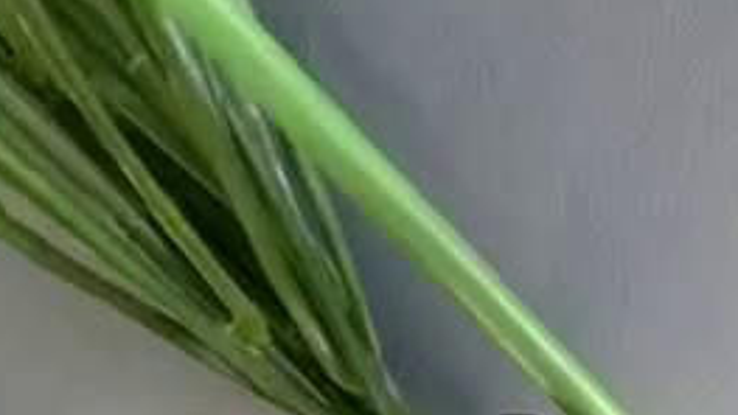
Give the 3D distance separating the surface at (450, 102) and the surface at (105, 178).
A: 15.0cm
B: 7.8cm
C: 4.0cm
C: 4.0cm
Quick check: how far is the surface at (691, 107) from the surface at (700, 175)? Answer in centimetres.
0.8cm
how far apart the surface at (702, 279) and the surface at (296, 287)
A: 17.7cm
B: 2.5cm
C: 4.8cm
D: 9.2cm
C: 4.8cm
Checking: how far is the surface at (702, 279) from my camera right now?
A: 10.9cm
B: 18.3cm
A: 10.9cm
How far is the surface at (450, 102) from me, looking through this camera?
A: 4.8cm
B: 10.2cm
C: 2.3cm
B: 10.2cm
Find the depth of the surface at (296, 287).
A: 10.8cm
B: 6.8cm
A: 10.8cm
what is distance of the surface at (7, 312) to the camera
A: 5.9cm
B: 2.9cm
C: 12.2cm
C: 12.2cm
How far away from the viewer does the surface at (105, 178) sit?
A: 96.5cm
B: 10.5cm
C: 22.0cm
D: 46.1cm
B: 10.5cm
